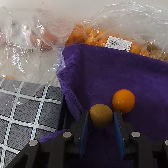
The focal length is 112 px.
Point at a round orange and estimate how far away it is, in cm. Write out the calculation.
Location: (123, 101)
Edge pixels: (112, 96), (134, 105)
Size in pixels = √((134 − 112)² + (105 − 96)²) = 24 px
Physical size ≈ 3.1 cm
Distance = focal length × physical size ÷ size in pixels = 112 × 3.1 ÷ 24 = 14.5 cm
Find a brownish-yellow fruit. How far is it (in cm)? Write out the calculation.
Location: (100, 115)
Edge pixels: (96, 104), (106, 126)
Size in pixels = √((106 − 96)² + (126 − 104)²) = 24 px
Physical size ≈ 2.6 cm
Distance = focal length × physical size ÷ size in pixels = 112 × 2.6 ÷ 24 = 12.1 cm
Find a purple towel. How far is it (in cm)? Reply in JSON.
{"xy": [138, 77], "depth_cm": 21.2}
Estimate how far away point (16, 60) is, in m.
0.150
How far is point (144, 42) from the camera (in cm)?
27.6
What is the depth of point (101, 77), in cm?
18.9
